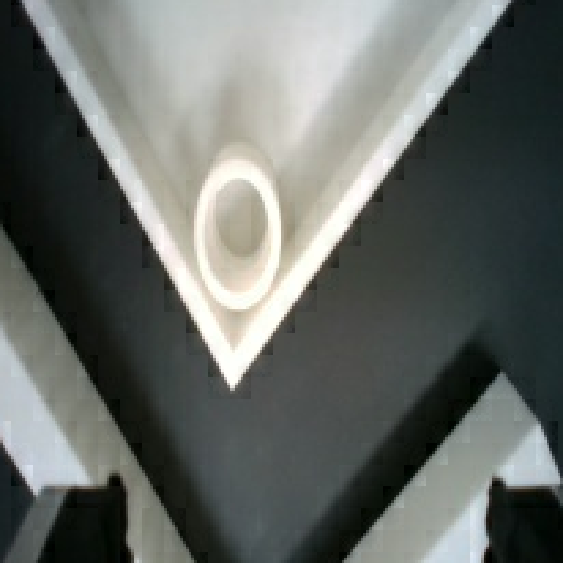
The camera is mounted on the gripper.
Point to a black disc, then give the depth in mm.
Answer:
This photo doesn't show any black disc.
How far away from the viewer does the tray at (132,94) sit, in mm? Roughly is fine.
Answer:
I'd say 172 millimeters.
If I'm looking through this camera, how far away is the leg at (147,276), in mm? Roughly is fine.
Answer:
This photo doesn't show any leg.
